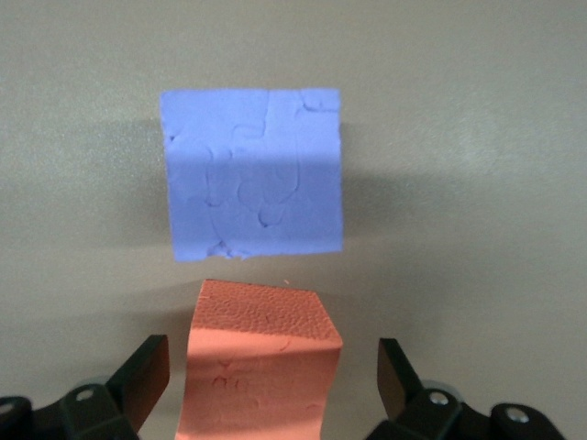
depth reading for the orange block at (262,367): 13.6 cm
width of the purple-blue cube at (252,175) in scene: 6.0 cm
the purple-blue cube at (252,175) depth estimate: 12.4 cm
